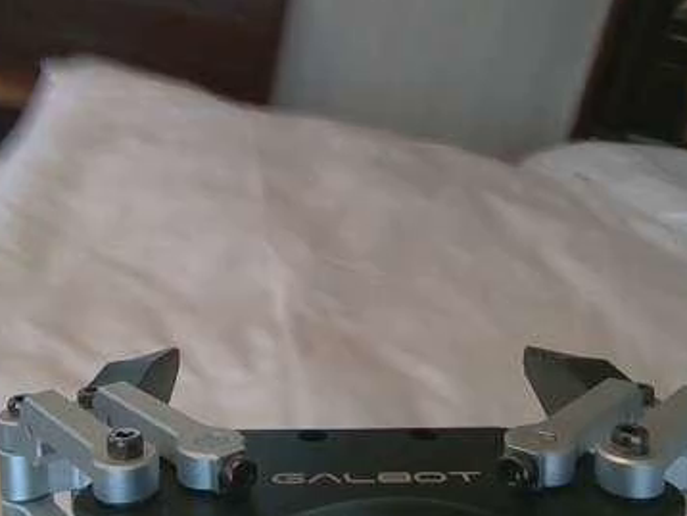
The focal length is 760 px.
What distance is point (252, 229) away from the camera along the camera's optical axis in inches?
32.67

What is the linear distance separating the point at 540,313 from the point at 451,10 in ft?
9.640

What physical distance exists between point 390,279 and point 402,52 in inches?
113.69

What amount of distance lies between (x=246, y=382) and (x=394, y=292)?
0.265 m

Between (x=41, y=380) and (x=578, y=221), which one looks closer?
(x=41, y=380)

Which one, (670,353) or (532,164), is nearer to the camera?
(670,353)

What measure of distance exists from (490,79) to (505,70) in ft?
0.288

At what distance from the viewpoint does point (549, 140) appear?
3836 millimetres

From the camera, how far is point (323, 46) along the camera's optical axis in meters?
3.438

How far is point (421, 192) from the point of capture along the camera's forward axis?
3.773ft

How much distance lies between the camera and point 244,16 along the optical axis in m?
2.862

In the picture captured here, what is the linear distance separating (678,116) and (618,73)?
33.2cm

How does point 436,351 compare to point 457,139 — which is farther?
point 457,139

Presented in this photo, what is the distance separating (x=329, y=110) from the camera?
11.696 feet

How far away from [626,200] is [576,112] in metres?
2.421

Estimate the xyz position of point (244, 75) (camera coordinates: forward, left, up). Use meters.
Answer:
(2.949, 0.393, 0.729)

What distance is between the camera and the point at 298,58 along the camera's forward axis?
3438 millimetres

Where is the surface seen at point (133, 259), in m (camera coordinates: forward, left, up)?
(0.711, 0.199, -0.001)

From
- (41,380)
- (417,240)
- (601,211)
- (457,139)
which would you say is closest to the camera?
(41,380)

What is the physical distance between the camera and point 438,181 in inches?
49.39

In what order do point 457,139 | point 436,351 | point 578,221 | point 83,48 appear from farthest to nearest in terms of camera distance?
point 457,139 → point 83,48 → point 578,221 → point 436,351

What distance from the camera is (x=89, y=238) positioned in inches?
29.19

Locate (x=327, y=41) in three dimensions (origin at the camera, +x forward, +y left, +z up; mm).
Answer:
(3428, 75, 1008)
